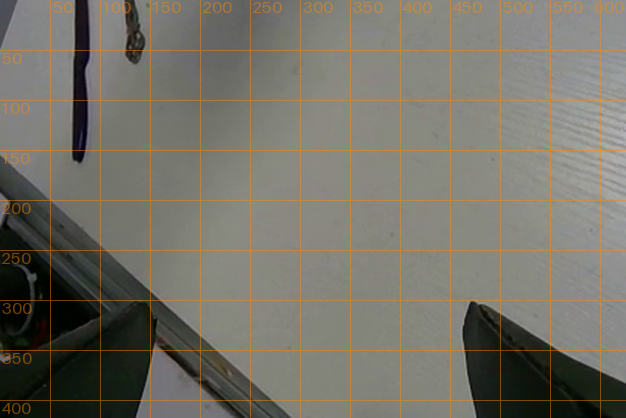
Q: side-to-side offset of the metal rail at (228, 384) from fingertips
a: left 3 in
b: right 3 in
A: a: left 3 in
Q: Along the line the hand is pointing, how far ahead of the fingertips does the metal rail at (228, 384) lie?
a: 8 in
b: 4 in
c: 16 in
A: b: 4 in
